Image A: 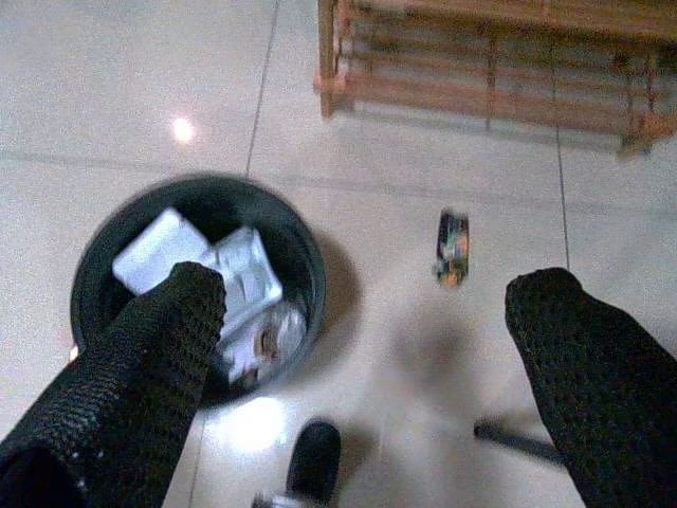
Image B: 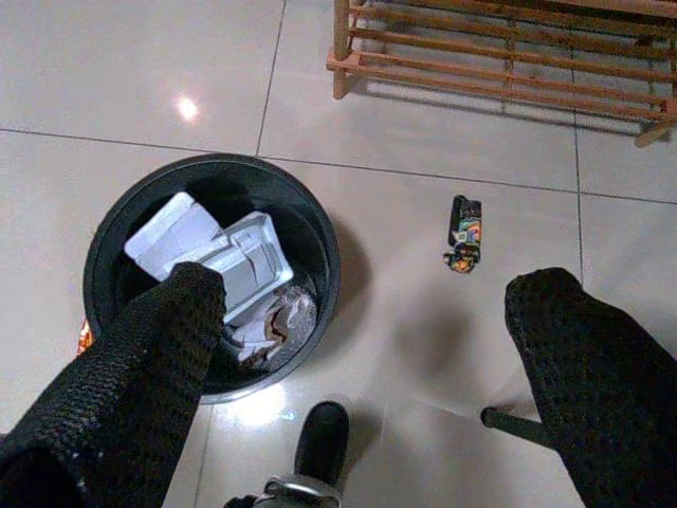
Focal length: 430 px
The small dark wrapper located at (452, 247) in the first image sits 66.3 centimeters from the camera.
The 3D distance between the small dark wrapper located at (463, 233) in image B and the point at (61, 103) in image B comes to 72.3 centimeters.
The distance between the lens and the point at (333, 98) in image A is 75.7 centimeters.
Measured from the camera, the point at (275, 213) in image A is 49.5 centimeters away.
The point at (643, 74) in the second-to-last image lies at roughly 75.0 centimeters from the camera.
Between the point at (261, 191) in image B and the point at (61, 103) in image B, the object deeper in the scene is the point at (61, 103) in image B.
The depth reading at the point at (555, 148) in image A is 73.0 centimeters.
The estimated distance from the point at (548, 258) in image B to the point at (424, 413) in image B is 30.7 centimeters.
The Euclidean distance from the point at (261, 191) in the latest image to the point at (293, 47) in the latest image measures 39.7 centimeters.
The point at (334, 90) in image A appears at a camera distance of 70.7 centimeters.
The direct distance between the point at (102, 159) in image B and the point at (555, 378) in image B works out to 79.0 centimeters.
